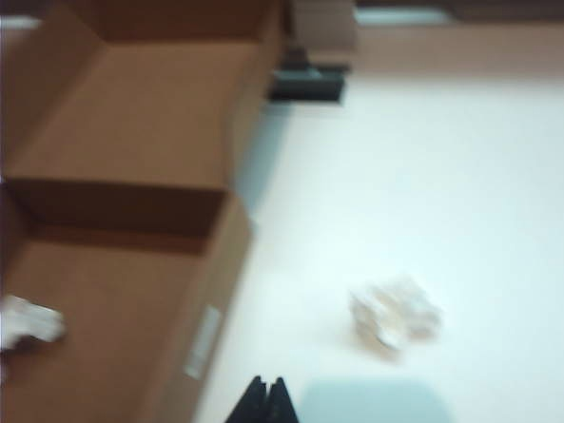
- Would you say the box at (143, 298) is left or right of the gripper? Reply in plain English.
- To reach the box at (143, 298), the hand has to go left.
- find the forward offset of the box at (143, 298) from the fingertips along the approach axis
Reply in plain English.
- Looking down the gripper's axis, the fingertips are behind the box at (143, 298) by 18.1 cm.
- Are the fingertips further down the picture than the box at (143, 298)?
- Yes.
